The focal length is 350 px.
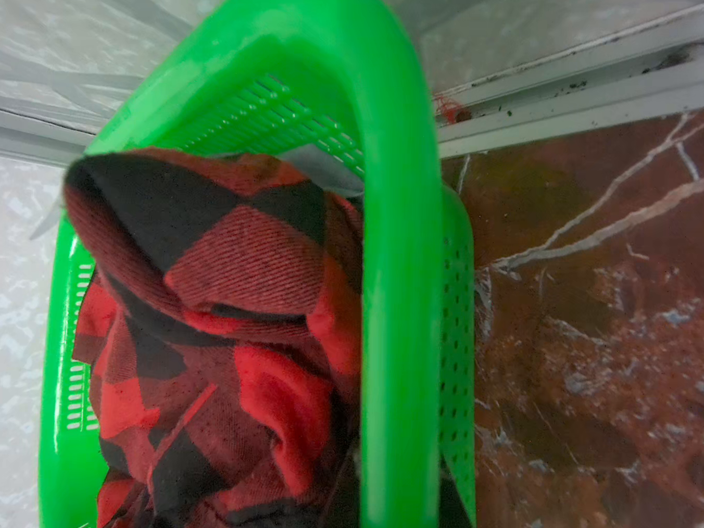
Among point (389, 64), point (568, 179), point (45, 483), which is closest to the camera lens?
point (389, 64)

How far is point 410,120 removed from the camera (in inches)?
2.53

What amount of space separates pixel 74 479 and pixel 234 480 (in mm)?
248

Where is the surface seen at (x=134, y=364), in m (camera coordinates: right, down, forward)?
(-0.105, 0.045, 0.186)

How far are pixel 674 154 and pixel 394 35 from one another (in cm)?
10.1

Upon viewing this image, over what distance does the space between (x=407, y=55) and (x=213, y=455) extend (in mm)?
129

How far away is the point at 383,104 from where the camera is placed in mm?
65

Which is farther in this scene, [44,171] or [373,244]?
[44,171]

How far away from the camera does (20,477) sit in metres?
0.375

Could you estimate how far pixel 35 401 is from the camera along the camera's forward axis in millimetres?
380

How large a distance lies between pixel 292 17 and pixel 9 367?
441 mm

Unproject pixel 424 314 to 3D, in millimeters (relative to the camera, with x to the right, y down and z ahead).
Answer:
(13, 9, 64)

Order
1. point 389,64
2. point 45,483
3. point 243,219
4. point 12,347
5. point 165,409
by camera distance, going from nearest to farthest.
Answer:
point 389,64 → point 243,219 → point 165,409 → point 45,483 → point 12,347

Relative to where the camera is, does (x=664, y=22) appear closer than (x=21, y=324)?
Yes

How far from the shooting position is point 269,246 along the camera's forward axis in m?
0.092

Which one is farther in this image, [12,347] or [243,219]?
[12,347]

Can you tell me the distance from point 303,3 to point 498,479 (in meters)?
0.105

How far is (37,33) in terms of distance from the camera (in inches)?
8.31

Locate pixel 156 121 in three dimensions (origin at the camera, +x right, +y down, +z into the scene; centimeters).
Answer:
(-7.5, -5.3, 14.5)

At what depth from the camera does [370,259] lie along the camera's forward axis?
6.7 cm

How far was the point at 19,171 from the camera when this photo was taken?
364 millimetres

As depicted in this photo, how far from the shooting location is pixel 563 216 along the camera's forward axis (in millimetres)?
124

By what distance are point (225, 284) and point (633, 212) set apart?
129 mm
